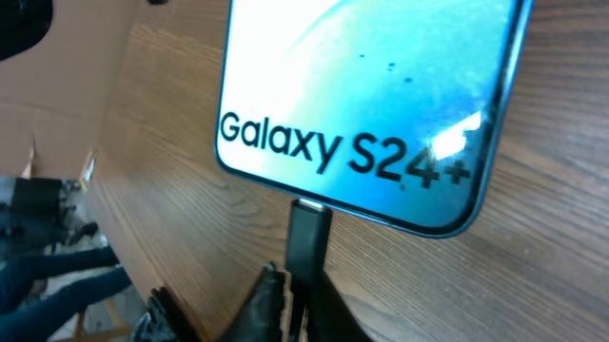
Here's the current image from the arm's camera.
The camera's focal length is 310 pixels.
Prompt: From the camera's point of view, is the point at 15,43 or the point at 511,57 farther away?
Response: the point at 15,43

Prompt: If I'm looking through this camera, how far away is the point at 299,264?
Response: 86mm

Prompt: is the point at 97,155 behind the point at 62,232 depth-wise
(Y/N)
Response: N

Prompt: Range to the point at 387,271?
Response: 263mm

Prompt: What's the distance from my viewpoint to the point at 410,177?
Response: 62mm

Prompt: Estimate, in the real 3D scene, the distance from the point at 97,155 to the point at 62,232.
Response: 2903mm

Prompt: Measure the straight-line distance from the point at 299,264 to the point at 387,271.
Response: 201mm

